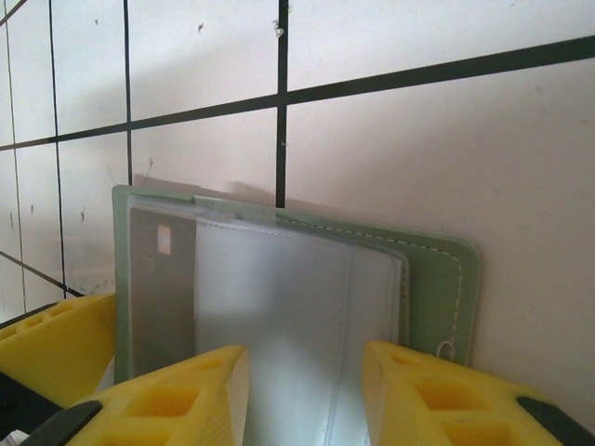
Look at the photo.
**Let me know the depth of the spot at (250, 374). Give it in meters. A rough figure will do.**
Depth: 0.12 m.

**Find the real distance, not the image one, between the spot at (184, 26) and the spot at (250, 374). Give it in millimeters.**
I get 131 mm.

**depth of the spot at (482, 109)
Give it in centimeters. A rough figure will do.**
The spot at (482, 109) sits about 8 cm away.

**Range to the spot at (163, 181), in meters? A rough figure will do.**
I'd say 0.16 m.

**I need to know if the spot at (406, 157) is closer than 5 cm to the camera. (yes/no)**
no

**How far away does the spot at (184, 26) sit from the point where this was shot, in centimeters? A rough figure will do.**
Depth: 14 cm.

